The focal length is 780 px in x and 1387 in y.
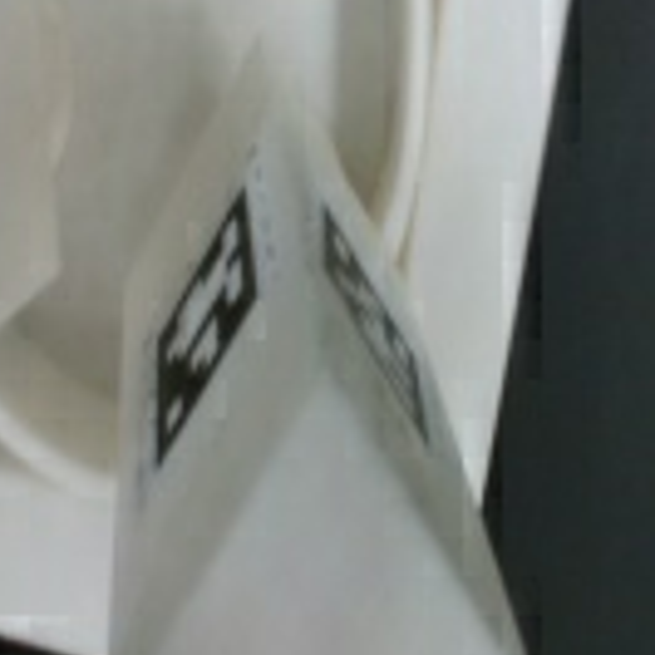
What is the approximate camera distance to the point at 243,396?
0.095 meters

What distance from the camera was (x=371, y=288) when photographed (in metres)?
0.120

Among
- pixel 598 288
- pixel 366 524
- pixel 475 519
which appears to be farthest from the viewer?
pixel 598 288

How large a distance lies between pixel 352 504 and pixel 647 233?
0.115 metres

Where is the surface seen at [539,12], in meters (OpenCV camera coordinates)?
(0.036, -0.030, 0.134)

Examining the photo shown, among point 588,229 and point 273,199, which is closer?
point 273,199

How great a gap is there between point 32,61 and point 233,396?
0.064m

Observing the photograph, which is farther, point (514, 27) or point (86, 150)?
point (86, 150)

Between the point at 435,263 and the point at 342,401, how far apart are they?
2.55 inches

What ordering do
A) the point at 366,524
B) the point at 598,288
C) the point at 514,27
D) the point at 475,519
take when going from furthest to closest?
the point at 598,288 → the point at 514,27 → the point at 475,519 → the point at 366,524

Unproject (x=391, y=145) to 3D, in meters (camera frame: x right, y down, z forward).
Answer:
(0.012, -0.019, 0.145)

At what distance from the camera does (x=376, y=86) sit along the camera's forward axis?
0.157 m

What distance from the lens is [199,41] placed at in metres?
0.158

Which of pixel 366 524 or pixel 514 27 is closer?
pixel 366 524

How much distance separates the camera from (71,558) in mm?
155

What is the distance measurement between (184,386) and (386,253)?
0.155 ft

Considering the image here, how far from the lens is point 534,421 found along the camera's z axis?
0.595 ft

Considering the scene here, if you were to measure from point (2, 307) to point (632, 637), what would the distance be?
15.1 cm

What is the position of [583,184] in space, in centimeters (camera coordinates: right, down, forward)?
(5.6, -1.8, 17.0)

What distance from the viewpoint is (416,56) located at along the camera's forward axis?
0.137 meters

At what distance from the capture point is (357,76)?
158 mm

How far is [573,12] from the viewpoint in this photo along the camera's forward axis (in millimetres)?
163
